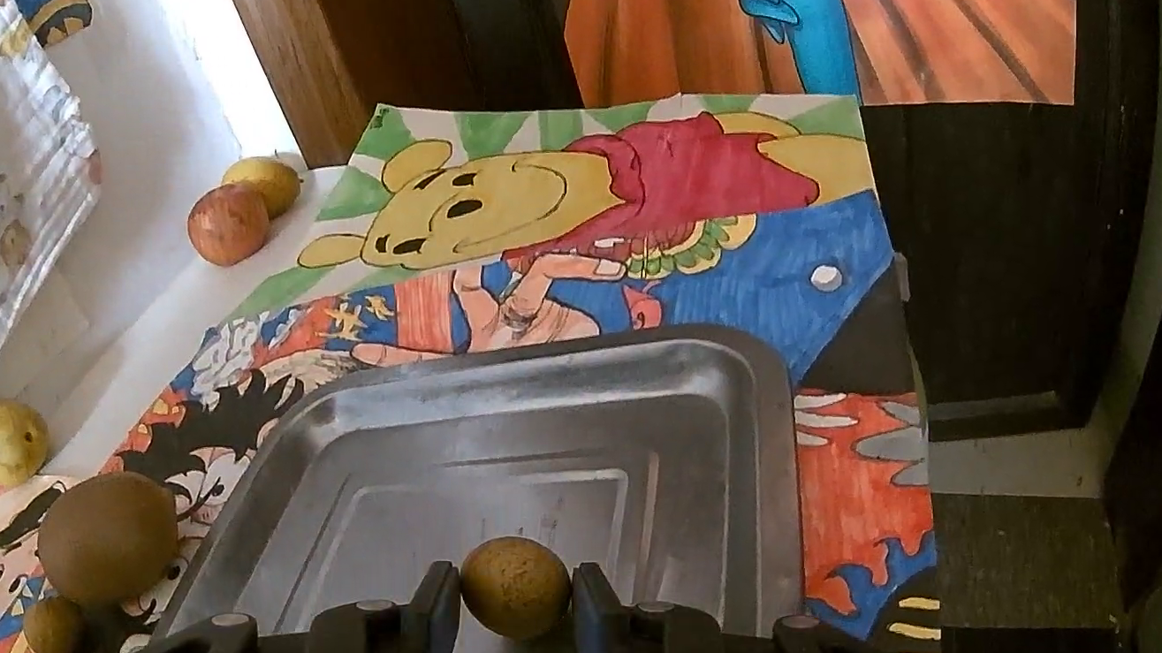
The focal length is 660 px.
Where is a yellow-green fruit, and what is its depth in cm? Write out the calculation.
Pixel: (514, 579)
Opposite edges: (492, 630), (536, 543)
Size in pixels = √((536 − 492)² + (630 − 543)²) = 97 px
Real size ≈ 2.1 cm
Distance = focal length × real size ÷ size in pixels = 660 × 2.1 ÷ 97 = 14.3 cm
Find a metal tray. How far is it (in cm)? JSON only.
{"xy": [647, 455], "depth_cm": 20.3}
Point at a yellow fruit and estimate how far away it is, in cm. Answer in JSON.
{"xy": [9, 444], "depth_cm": 31.5}
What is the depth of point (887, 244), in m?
0.20
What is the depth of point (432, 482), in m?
0.23
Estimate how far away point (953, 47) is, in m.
0.50
